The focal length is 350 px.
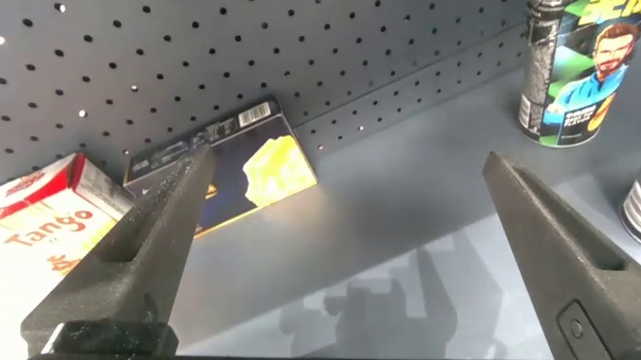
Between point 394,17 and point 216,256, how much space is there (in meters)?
0.296

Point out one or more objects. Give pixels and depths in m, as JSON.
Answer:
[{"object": "red-and-white box", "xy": [34, 224], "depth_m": 0.298}, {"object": "matching blue box", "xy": [236, 159], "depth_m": 0.332}]

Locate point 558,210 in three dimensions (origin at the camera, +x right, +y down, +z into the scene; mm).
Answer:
(61, 8, 88)

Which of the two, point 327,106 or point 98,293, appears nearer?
point 98,293

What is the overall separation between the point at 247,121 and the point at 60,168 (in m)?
0.165

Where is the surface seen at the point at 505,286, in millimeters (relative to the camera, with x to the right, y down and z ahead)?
(146, 84, 273)

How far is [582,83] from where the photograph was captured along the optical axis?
27.4cm

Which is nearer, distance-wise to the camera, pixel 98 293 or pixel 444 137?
pixel 98 293

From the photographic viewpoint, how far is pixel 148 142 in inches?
13.21

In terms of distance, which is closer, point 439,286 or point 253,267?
point 439,286

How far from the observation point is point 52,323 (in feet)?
0.202

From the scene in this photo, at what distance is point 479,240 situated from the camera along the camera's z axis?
0.987 ft

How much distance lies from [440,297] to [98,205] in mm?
303

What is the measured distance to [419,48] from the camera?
34.9 centimetres

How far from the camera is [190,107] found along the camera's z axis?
32.4cm

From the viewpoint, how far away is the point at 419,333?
0.269m

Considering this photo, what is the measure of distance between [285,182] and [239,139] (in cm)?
7.7

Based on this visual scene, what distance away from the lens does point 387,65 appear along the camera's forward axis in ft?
1.159
